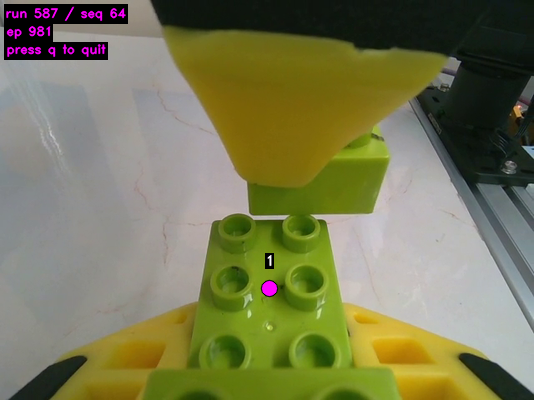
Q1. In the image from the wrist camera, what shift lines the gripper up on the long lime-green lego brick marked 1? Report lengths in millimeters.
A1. Slide 1 mm to the left and 23 mm up.

